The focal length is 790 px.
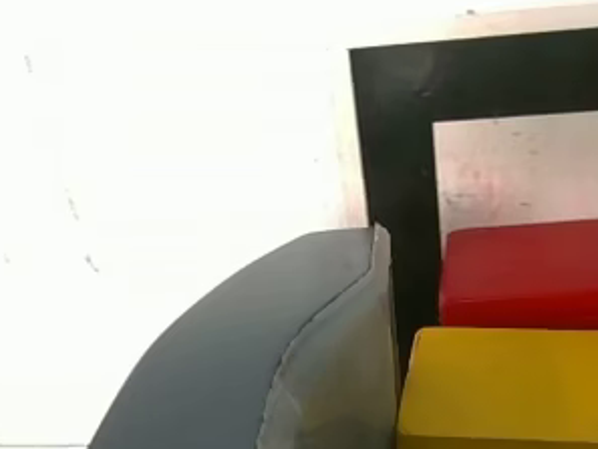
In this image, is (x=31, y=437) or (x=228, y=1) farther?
(x=31, y=437)

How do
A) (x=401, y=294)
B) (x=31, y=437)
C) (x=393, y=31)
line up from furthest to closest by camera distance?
(x=31, y=437) > (x=401, y=294) > (x=393, y=31)

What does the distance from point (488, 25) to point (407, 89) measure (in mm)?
23

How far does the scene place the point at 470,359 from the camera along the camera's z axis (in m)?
0.140

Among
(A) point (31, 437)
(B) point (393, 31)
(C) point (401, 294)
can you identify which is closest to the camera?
(B) point (393, 31)

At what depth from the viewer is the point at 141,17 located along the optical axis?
19.4 centimetres

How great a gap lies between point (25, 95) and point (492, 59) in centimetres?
11.5

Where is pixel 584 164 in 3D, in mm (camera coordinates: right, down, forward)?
(68, -14, 183)

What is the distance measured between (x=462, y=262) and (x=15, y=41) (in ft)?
0.394

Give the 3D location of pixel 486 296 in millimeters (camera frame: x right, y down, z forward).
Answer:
(39, 15, 159)

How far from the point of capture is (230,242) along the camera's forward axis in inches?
8.27

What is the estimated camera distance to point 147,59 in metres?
0.197

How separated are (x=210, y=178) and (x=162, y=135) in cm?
1.5

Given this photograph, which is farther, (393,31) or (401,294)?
(401,294)

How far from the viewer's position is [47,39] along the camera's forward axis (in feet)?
0.659

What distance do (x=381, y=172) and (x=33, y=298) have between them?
0.107m

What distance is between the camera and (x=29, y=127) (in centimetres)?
21.1

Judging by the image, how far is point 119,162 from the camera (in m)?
0.209

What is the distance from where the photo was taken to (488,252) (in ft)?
0.586

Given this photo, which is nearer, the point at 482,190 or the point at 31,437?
the point at 482,190

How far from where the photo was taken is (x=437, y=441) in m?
0.119

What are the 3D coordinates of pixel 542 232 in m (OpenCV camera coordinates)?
(0.058, 0.002, 0.183)

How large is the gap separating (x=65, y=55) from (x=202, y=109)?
0.035 m
